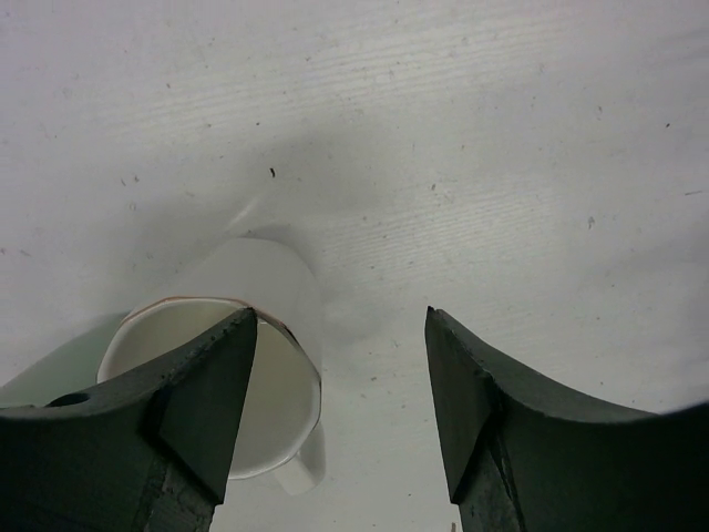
The photo places the spot at x=540, y=258 at a depth of 27.0 centimeters.
As the crow flies, the spot at x=373, y=218 to the spot at x=608, y=123 is 14.5 centimeters.
From the camera, the spot at x=268, y=225 is more distant than the spot at x=94, y=490 by 19.5 centimeters.
The distance separating the spot at x=536, y=100 and the spot at x=565, y=73 is roughly 2.0 centimeters.
